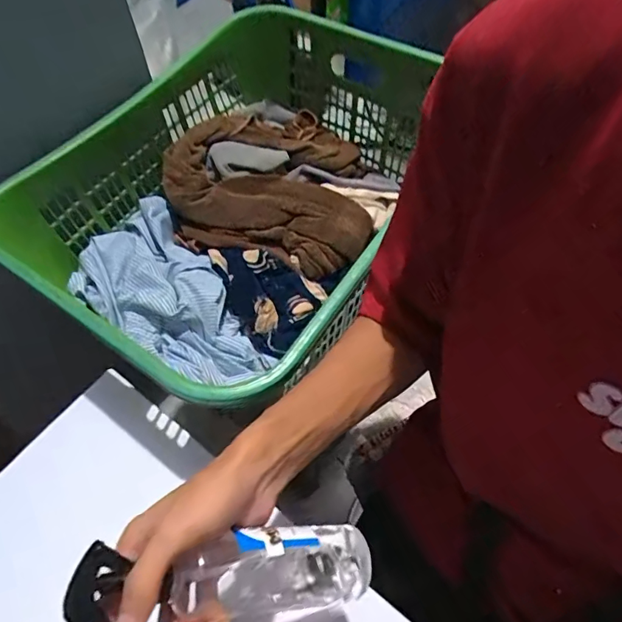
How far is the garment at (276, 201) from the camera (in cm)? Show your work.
Opposite edges: (161, 169), (361, 169)
True size ≈ 30.6 cm
Size in the image = 361 - 161 = 200 px
Focal length ≈ 460 px
Depth = focal length * true size / size in the image = 460 * 30.6 / 200 = 70.4 cm
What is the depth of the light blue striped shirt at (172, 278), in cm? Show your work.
Opposite edges: (140, 199), (268, 371)
True size ≈ 28.6 cm
Size in the image = sqrt((268 - 140)^2 + (371 - 199)^2) = 214 px
Depth = focal length * true size / size in the image = 460 * 28.6 / 214 = 61.5 cm
